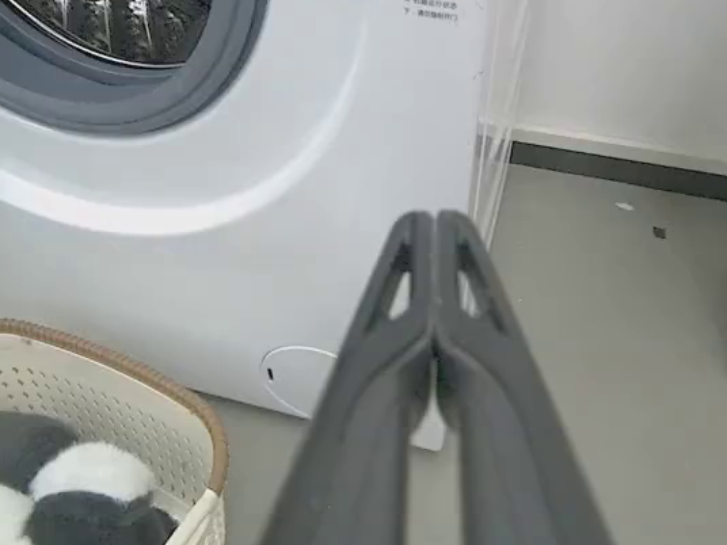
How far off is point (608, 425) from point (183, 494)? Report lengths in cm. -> about 40.8 cm
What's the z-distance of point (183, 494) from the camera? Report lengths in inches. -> about 24.4 in
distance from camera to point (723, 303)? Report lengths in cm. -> about 78.5 cm
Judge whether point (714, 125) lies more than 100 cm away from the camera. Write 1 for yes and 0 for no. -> 0
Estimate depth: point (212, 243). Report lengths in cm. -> about 51.8 cm
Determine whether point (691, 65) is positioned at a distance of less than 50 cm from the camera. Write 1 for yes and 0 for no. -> 0
